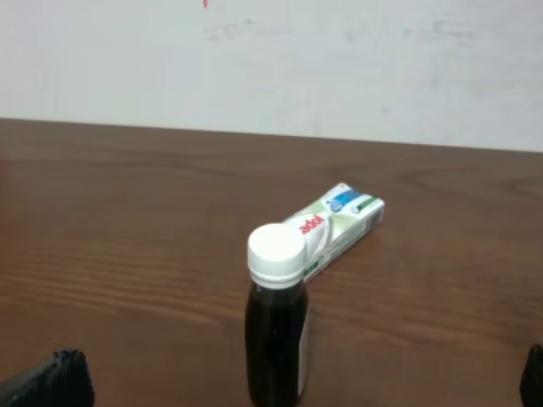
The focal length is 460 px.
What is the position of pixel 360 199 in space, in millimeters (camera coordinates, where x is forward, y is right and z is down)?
(429, 85, -4)

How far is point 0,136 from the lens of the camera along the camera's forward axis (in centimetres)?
63.3

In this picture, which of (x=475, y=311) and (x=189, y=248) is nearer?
(x=475, y=311)

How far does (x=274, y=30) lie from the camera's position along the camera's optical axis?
55.9cm

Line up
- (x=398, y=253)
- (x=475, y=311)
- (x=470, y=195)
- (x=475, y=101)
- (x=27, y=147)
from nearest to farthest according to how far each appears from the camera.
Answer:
(x=475, y=311) < (x=398, y=253) < (x=470, y=195) < (x=475, y=101) < (x=27, y=147)

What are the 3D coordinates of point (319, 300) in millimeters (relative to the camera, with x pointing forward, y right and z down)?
(351, 38, 75)

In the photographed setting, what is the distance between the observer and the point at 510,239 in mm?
414

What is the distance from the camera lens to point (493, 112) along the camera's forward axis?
0.559 meters

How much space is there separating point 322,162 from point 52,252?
30.7cm

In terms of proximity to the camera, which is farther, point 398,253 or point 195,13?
point 195,13

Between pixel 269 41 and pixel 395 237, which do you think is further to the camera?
pixel 269 41

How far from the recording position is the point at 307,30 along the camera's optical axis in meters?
0.552

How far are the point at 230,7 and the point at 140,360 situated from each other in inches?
16.75

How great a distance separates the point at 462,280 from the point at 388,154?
23.8cm

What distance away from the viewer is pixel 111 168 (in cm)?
54.8

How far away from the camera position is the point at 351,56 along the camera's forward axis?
55.7 centimetres

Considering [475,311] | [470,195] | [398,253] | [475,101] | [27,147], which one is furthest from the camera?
[27,147]

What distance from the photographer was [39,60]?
0.637 m

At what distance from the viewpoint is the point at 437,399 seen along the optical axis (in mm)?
274

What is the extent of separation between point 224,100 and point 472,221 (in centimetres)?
35.3

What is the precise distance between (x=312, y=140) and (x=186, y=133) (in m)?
0.173

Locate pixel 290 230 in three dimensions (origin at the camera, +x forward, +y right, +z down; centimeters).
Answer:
(23.7, 1.0, 1.4)

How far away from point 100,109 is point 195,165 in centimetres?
20.8
